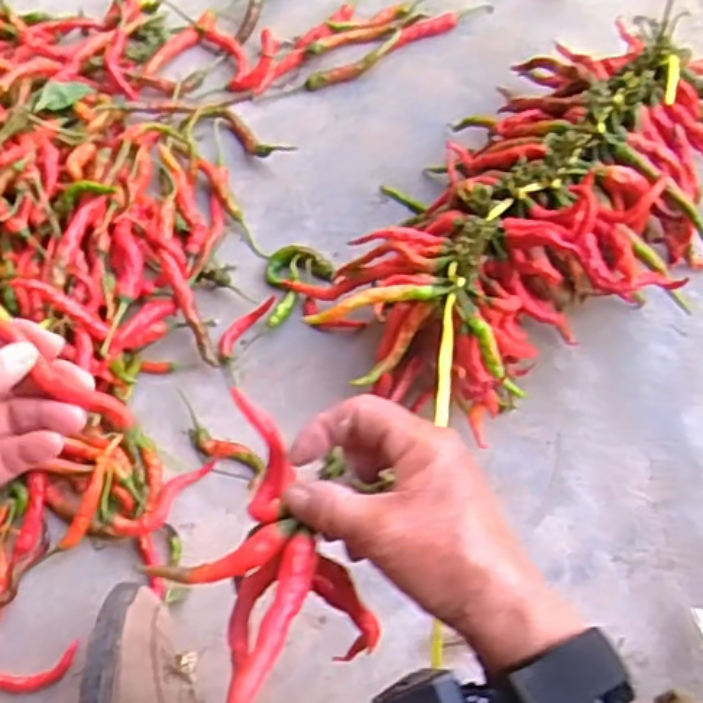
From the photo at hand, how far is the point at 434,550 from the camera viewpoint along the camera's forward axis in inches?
11.95

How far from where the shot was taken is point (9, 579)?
556 mm

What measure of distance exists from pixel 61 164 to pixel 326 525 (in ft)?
1.39

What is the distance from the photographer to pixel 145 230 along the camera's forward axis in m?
0.62

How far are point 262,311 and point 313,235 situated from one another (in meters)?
0.08

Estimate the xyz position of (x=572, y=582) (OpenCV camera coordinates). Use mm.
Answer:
(152, 159, 546)

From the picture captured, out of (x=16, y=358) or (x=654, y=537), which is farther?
(x=654, y=537)

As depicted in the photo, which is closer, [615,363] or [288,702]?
[288,702]

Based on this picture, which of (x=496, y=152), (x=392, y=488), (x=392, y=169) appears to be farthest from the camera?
(x=392, y=169)

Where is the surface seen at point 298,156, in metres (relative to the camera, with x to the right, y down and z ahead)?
(-0.043, -0.160, 0.682)

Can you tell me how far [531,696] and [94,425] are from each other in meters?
0.40

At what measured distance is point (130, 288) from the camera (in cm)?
60.7

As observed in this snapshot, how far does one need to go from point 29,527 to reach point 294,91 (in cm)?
40.7

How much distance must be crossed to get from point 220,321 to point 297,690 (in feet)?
0.90

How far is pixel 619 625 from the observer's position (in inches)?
21.10

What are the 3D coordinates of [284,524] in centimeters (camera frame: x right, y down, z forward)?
(-2.9, 7.4, 34.6)

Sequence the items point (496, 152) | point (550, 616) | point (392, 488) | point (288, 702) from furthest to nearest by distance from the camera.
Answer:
point (496, 152)
point (288, 702)
point (392, 488)
point (550, 616)

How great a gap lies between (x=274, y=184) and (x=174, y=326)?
149 millimetres

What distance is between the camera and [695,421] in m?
0.59

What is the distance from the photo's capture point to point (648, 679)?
0.52 m

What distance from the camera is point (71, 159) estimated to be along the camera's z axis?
62.0cm

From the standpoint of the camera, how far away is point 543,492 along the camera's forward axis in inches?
22.56

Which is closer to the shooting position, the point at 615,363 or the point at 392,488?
the point at 392,488
